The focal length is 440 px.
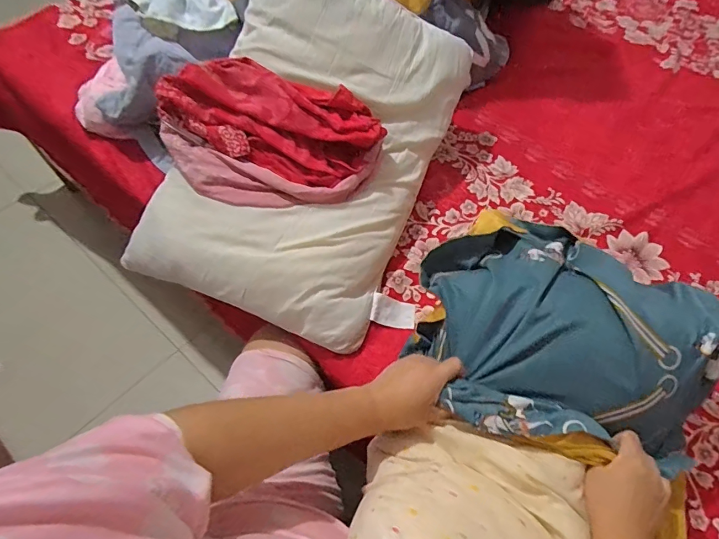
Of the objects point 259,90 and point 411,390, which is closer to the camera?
point 411,390

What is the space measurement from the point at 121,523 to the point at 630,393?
1.652ft

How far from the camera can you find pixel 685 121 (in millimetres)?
942

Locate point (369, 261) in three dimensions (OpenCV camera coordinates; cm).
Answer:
(1.8, -1.3, 71.0)

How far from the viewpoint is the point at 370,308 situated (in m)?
0.71

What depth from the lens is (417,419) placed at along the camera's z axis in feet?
1.66

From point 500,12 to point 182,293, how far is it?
117.7cm

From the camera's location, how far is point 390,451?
0.53 meters

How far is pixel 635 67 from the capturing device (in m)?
1.03

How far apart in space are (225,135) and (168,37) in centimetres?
29.8

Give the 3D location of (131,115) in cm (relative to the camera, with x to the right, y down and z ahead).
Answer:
(-43.2, -29.5, 86.8)

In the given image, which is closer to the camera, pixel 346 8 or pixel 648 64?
pixel 346 8

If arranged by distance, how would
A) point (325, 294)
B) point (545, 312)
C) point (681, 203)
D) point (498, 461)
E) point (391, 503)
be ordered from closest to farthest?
point (391, 503) → point (498, 461) → point (545, 312) → point (325, 294) → point (681, 203)

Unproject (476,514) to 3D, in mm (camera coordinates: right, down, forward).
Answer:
(111, 229, 404)

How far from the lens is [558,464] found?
0.45 metres

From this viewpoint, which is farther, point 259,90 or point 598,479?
point 259,90

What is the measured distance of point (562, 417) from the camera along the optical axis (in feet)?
1.52

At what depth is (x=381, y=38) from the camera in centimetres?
75.8

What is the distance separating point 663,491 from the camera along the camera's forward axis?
45.4 cm

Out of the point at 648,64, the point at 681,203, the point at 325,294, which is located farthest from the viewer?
the point at 648,64

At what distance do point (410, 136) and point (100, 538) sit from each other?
0.69 meters

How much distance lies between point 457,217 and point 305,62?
0.39 meters

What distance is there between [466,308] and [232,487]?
328 mm
